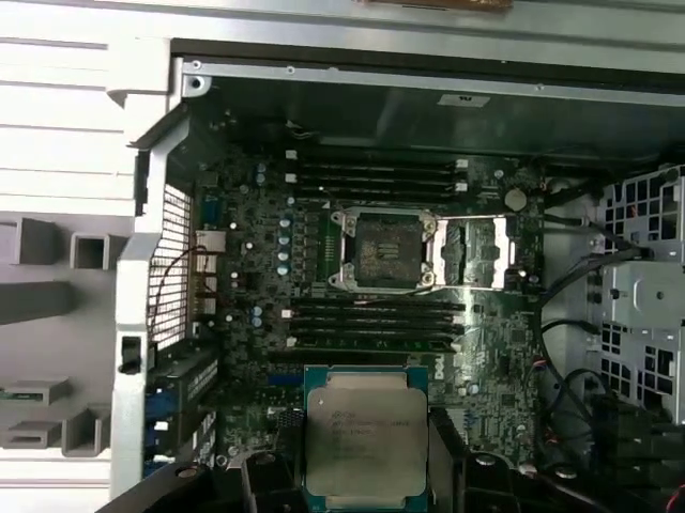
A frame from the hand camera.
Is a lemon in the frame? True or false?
false
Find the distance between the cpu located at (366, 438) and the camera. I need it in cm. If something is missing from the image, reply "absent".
14.9
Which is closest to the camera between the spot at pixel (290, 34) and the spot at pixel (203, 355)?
spot at pixel (203, 355)
